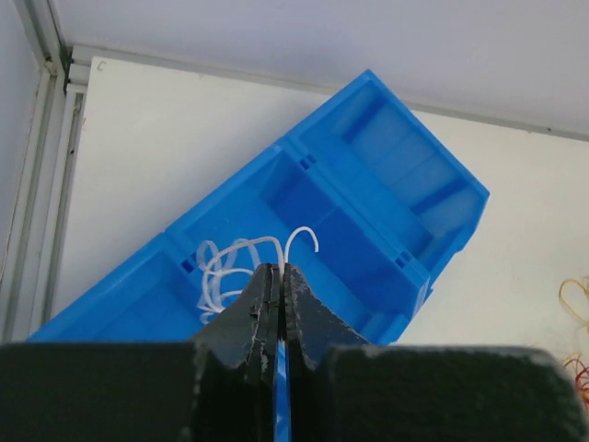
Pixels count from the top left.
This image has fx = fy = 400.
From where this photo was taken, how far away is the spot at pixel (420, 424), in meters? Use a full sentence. The distance between the lens and the spot at pixel (420, 424) is 0.030 meters.
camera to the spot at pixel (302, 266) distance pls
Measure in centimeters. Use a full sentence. The spot at pixel (302, 266) has a depth from the camera of 47.2 centimeters.
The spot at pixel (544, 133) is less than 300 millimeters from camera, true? No
